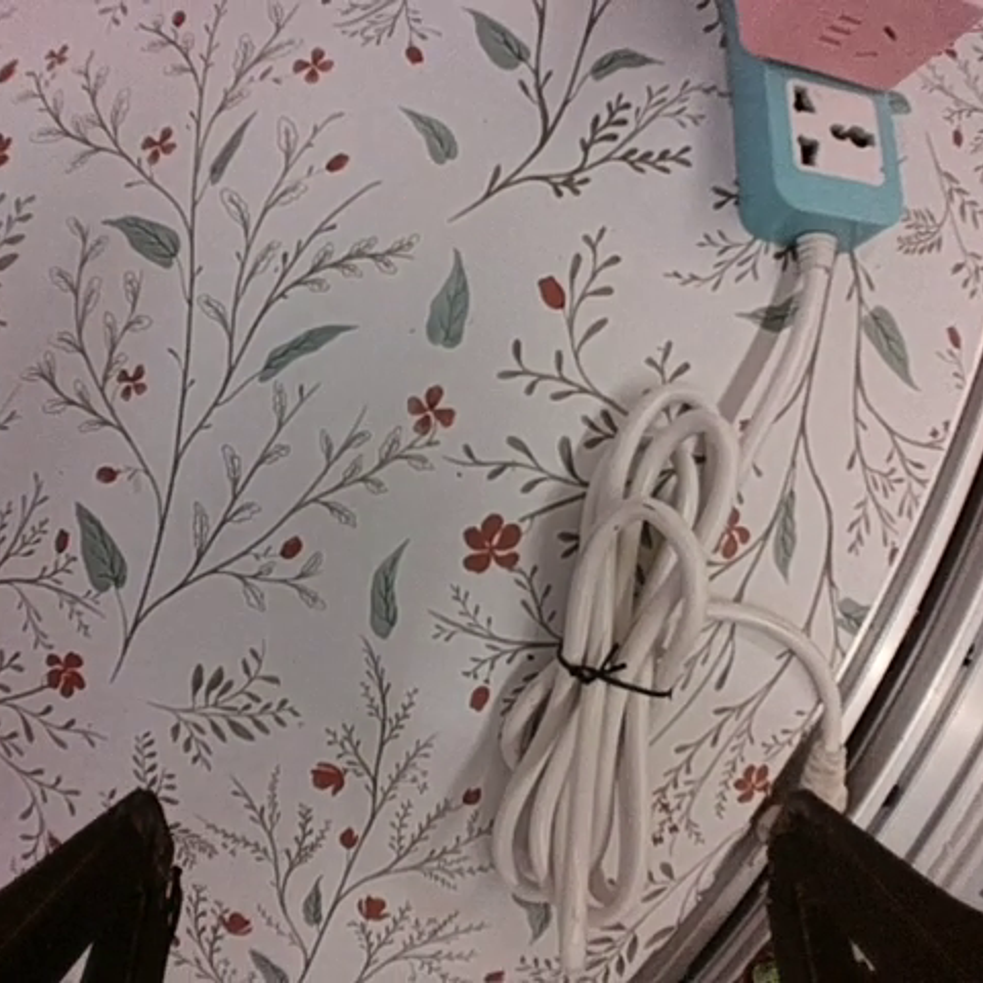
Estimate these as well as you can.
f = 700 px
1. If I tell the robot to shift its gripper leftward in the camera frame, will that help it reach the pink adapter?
No
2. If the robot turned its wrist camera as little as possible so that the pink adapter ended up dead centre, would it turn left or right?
Right
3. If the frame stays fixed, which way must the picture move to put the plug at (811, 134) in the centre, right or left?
Left
